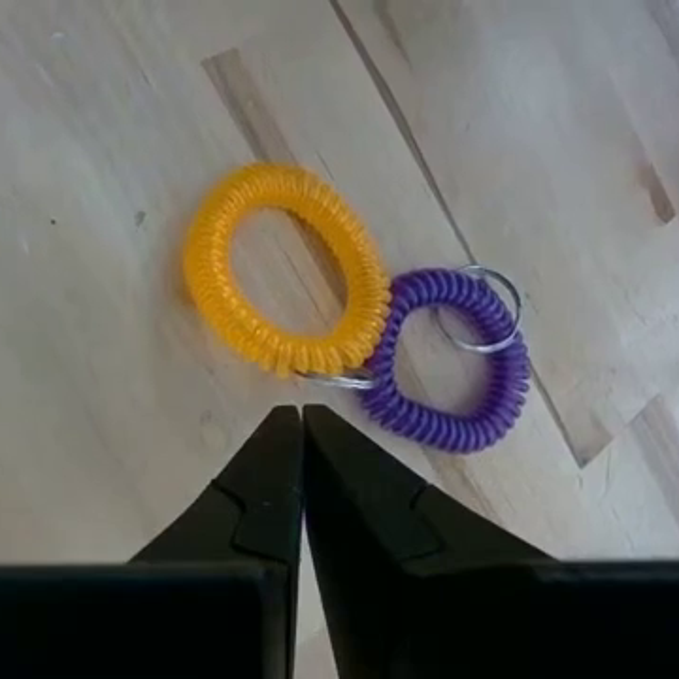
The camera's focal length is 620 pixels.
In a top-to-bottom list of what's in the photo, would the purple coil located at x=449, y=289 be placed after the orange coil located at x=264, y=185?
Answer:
Yes.
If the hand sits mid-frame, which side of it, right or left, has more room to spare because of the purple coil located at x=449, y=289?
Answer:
Left.
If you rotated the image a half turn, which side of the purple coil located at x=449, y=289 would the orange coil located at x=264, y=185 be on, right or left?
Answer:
Right.
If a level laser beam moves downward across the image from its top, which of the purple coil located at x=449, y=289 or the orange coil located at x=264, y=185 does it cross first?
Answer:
The orange coil.
